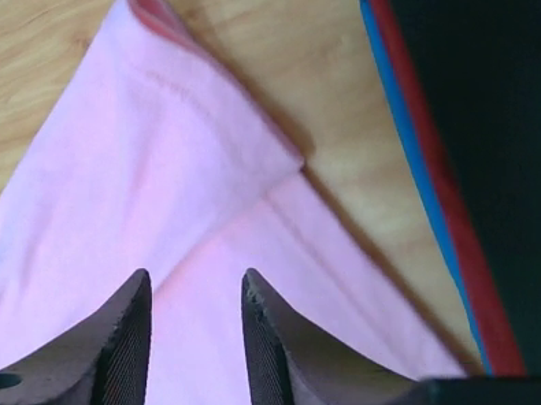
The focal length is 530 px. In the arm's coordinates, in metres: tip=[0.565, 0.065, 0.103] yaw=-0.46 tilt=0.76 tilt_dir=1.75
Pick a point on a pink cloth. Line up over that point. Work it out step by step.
Pink cloth: pixel (156, 170)
Where the gripper would land: (295, 212)
Error right in the picture ≈ -0.067 m
Error up in the picture ≈ 0.011 m
Picture right, in the arm's axes = (cos(yaw), sin(yaw)) = (cos(-0.46), sin(-0.46)) = (0.896, -0.444)
Picture up, in the arm's axes = (-sin(yaw), cos(yaw)) = (0.444, 0.896)
Move = error right · picture right + error up · picture up = -0.067 · (0.896, -0.444) + 0.011 · (0.444, 0.896) = (-0.055, 0.040) m
New position = tip + move = (0.565, 0.065) + (-0.055, 0.040) = (0.510, 0.105) m
Distance to move = √((-0.055)² + 0.040²) = 0.068 m
Already lined up (within 0.02 m)? 0.068 ≥ 0.02, so no
